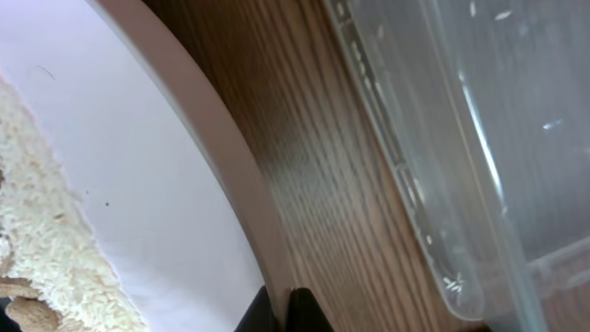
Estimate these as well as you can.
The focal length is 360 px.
what is distance of the point at (551, 151) to the camera
[A] 12.9 cm
[B] 21.6 cm
[C] 36.1 cm

B

how far the point at (324, 119) from the point at (551, 151)
[A] 13.8 cm
[B] 9.3 cm

A

I want to know how far the point at (490, 0) is from the point at (413, 29).
[A] 8.0 cm
[B] 4.3 cm
[C] 28.2 cm
[D] 15.0 cm

B

